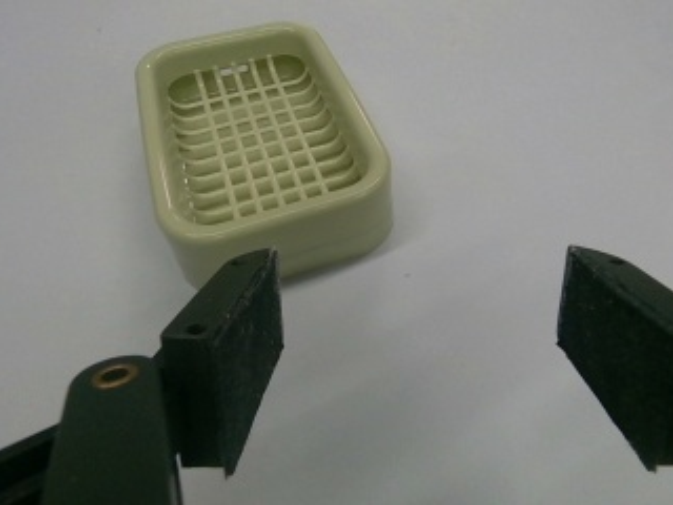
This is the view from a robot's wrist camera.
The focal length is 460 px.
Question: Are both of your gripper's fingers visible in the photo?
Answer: Yes, both of your gripper's fingers are visible.

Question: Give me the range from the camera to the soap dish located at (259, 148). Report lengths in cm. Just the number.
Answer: 19.3

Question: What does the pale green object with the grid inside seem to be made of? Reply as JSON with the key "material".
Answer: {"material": "plastic"}

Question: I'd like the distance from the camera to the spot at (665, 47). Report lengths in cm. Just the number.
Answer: 24.7

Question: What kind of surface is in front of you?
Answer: A plain, pale, smooth surface

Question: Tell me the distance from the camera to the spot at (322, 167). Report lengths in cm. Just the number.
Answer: 18.4

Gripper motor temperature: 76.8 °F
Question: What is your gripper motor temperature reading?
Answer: 76.8 °F

